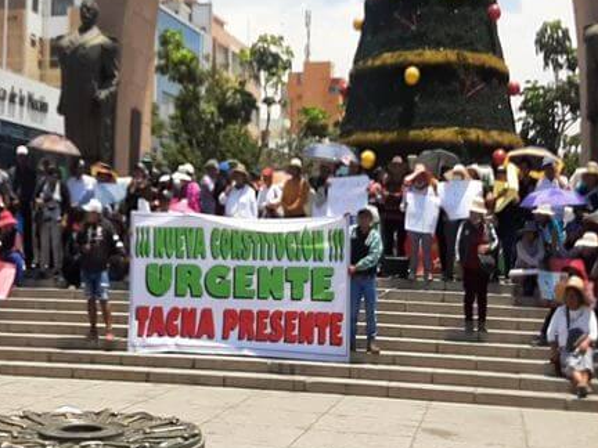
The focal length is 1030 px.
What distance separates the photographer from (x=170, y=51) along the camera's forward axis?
160 ft

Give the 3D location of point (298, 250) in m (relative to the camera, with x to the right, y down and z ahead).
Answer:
(-0.01, 0.31, 11.87)

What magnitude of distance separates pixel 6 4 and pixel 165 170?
4903 centimetres

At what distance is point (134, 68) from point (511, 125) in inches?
295

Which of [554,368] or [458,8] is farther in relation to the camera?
[458,8]

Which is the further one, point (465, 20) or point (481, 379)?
point (465, 20)

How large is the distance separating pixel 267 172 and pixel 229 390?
5.65 metres

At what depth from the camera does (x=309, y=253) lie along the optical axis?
11813 millimetres

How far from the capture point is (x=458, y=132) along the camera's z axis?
1957cm

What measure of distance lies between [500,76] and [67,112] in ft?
28.0

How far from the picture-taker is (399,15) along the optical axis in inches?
802

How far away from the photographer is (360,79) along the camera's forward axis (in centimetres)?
2058

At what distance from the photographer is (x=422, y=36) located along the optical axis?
20159 mm

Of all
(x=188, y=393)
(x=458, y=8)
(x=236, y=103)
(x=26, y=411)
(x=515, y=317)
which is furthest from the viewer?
(x=236, y=103)

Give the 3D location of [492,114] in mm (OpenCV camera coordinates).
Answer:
(3718, -2129, 20022)

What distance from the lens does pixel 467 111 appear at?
65.0 feet

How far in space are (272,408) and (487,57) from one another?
480 inches

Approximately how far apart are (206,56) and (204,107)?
30.5 m

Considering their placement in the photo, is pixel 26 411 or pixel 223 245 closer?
pixel 26 411

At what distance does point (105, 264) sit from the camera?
1187 centimetres

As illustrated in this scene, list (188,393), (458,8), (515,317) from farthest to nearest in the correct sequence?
(458,8)
(515,317)
(188,393)

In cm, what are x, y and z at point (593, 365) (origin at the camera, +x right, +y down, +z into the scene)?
(297, 143, 1069)

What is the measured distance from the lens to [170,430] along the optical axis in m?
7.43
